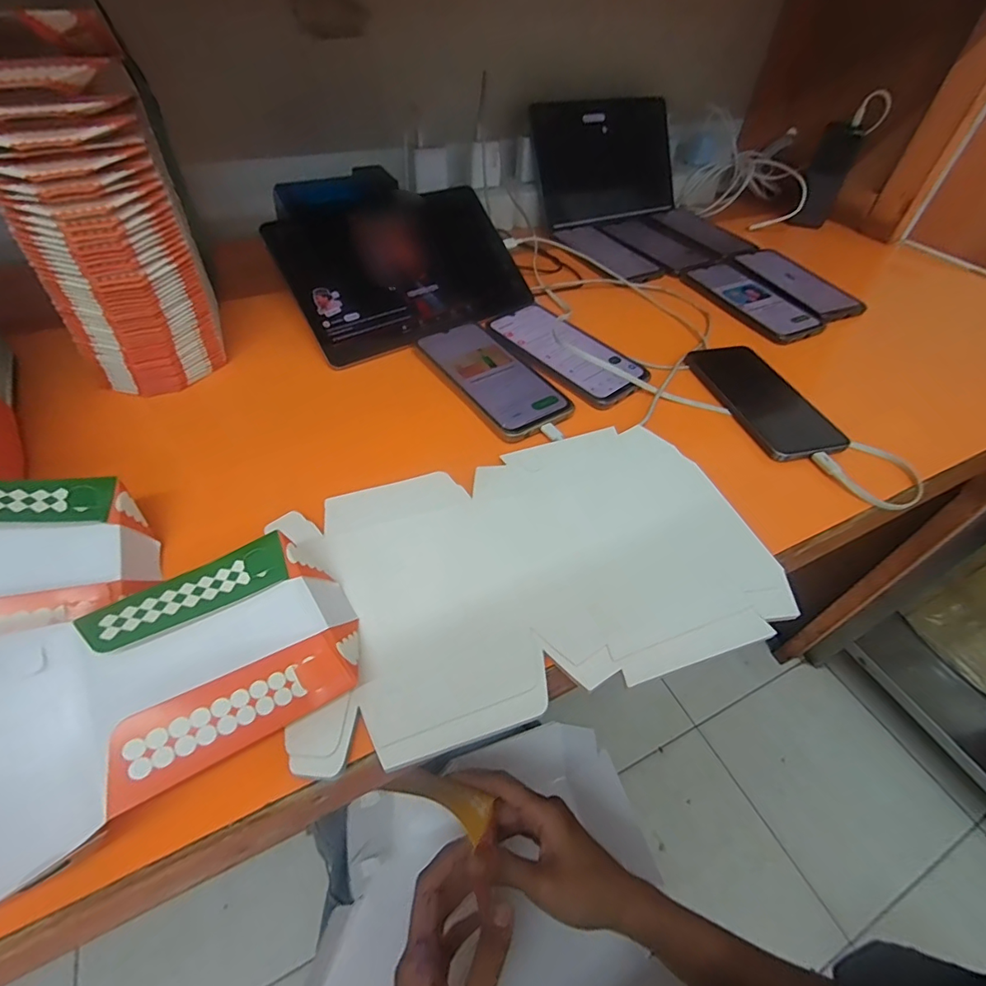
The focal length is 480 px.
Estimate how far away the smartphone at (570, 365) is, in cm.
49.7
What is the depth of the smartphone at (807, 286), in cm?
63.5
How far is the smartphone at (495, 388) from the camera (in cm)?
46.6
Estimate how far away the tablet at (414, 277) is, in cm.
51.8
